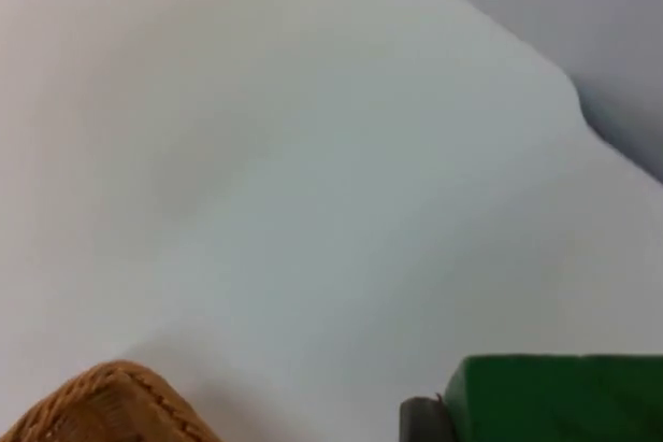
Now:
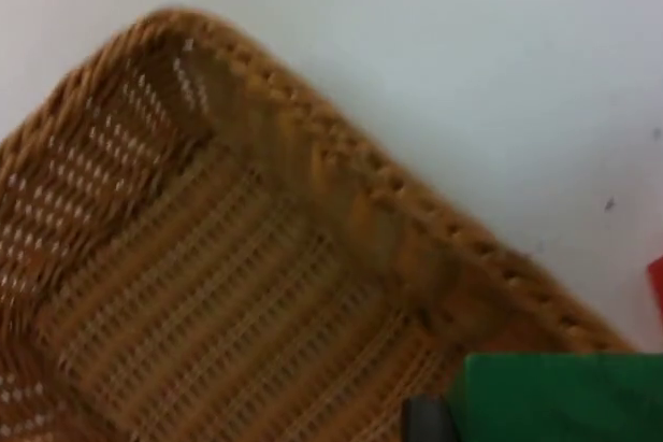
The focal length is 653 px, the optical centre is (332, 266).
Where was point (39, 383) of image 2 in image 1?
out of view
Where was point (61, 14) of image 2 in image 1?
[31, 315]
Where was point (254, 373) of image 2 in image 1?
out of view
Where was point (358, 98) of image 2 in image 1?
[261, 411]
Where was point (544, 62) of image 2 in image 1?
[403, 397]
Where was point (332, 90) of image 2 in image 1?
[242, 403]
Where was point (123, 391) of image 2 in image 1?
out of view
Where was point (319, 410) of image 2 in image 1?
out of view
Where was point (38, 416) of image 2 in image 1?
out of view
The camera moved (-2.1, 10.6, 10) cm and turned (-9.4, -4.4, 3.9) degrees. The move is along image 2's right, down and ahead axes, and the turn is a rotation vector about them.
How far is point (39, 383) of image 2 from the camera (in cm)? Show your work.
Match in image 1: out of view, so can't triangulate
Estimated depth ≈ 29.2 cm
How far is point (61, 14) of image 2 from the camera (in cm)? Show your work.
Match in image 1: (31, 315)
Lens distortion: small
Without the rotation = (31, 315) rotated by (9.4, 4.4, -3.9) degrees = (90, 226)
Shift in y = 226 − 14 = 212 px
Pixels from centre = 226 − 266 = -40 px
Depth = (focal length × move down − pixels from centre × move ahead) / shift = (653 × 10.6 − (-40) × 10) / 212 = (6921.8 − (-400)) / 212 = 7321.8 / 212 = 34.5 cm
